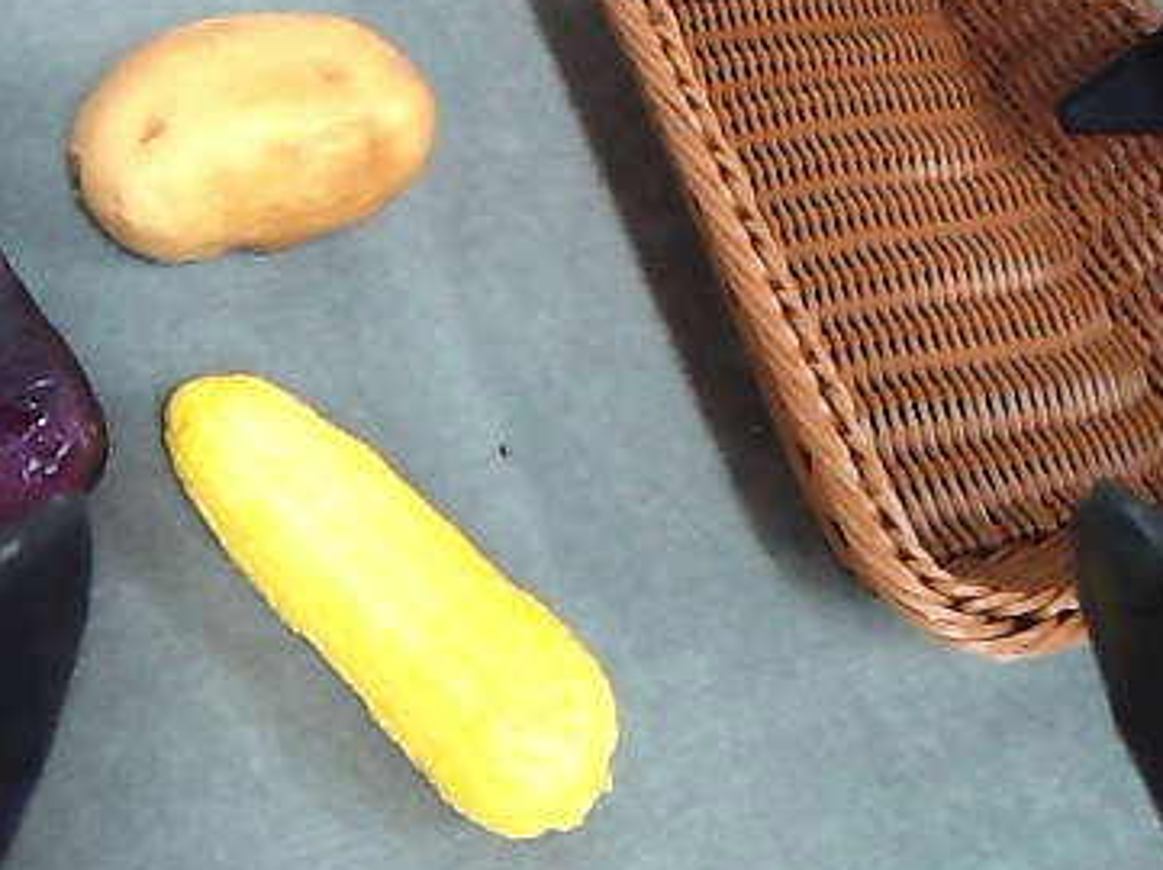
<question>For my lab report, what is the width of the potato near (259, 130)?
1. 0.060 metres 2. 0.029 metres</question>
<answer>1</answer>
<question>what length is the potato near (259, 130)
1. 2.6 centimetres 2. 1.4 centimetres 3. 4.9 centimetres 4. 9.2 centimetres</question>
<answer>4</answer>
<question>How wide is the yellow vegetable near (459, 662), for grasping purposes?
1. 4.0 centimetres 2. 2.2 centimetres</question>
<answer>1</answer>
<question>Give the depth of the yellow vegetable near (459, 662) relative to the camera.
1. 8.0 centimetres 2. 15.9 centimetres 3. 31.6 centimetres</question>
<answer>3</answer>
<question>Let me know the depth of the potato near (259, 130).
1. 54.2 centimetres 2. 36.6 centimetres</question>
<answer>2</answer>
